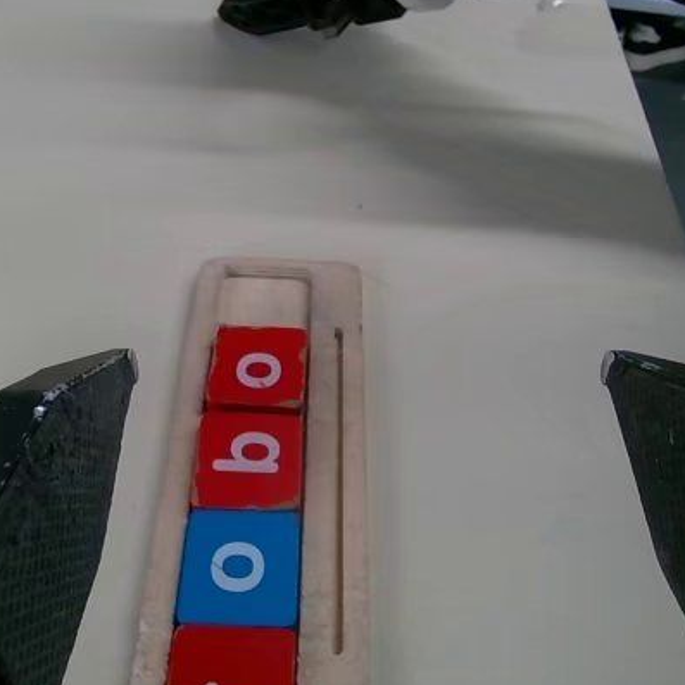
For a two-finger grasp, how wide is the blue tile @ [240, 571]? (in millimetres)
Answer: 31 mm
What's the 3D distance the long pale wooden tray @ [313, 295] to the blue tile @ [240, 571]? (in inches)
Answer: 4.0 in
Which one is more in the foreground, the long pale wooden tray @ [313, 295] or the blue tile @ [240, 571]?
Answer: The blue tile
